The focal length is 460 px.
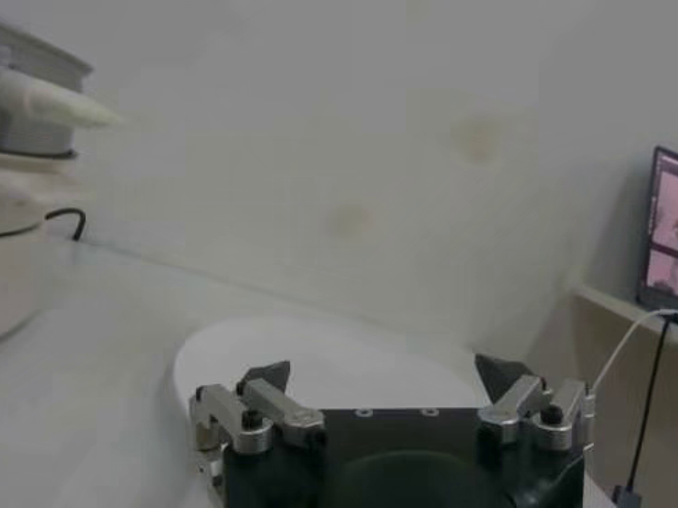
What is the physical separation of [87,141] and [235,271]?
0.861 feet

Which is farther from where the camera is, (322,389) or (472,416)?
(322,389)

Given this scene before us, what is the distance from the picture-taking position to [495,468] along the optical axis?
0.131m

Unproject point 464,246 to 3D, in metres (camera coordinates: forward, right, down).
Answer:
(0.724, 0.203, -0.012)

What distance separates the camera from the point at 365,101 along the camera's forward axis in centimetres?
66.7

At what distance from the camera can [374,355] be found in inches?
21.57

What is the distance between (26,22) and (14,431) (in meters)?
0.572

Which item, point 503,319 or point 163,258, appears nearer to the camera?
point 163,258

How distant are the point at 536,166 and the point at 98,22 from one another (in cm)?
66.6

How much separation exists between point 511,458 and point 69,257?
23.64 inches

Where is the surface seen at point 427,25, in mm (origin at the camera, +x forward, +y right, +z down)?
(658, 129, -332)

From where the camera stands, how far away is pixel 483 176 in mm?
708

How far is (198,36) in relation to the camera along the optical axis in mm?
636

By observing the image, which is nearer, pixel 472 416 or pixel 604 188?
pixel 472 416

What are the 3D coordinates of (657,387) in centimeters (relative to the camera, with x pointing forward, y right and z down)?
(77.6, 57.5, 24.0)

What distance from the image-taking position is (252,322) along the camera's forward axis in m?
0.487

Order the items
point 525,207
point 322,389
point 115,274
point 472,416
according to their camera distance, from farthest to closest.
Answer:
1. point 525,207
2. point 115,274
3. point 322,389
4. point 472,416

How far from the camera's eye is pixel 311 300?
2.315 feet

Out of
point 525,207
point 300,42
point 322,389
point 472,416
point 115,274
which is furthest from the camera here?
point 525,207

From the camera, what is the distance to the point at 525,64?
26.95 inches

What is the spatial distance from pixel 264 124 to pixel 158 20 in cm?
19.5

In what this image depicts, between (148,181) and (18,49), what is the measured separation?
37.0 centimetres

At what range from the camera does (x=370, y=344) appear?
56.5cm
